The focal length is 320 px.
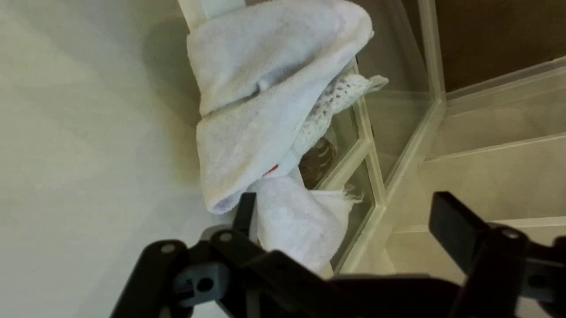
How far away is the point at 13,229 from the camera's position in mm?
270

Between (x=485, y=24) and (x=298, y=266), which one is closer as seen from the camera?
(x=298, y=266)

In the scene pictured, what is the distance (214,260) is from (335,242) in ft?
0.819

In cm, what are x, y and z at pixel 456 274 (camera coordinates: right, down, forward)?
(30.1, 20.2, 57.2)

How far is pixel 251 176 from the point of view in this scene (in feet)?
0.932

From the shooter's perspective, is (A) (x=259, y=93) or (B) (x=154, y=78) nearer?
(A) (x=259, y=93)

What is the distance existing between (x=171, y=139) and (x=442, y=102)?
899 millimetres

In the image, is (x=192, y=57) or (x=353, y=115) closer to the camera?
(x=192, y=57)

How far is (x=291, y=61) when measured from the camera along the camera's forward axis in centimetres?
28.5

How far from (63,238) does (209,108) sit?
17.9cm

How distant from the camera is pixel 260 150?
279mm

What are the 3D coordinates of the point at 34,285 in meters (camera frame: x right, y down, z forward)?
(-0.214, 0.107, 0.277)

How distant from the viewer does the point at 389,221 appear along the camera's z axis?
0.579 meters

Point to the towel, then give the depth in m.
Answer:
(270,119), 0.275 m

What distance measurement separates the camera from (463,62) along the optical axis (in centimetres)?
102.5

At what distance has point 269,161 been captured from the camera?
28.4cm

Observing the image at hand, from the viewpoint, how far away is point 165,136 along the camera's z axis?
0.371 meters

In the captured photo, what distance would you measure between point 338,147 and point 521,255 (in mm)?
388
